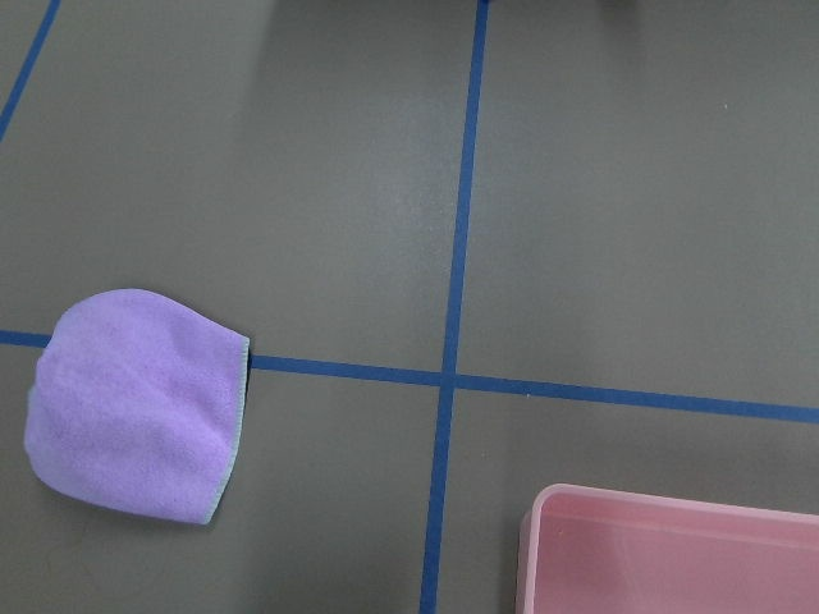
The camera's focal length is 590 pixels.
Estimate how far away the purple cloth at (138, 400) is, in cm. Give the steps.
True size ≈ 14.4 cm
Edges: (111, 507), (165, 299)
Apparent size = √((165 - 111)² + (507 - 299)²) = 215 px
Distance = focal length × true size / apparent size = 590 × 14.4 / 215 = 39.5 cm
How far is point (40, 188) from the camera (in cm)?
48.3
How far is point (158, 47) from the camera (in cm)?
53.2
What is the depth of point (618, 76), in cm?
50.8
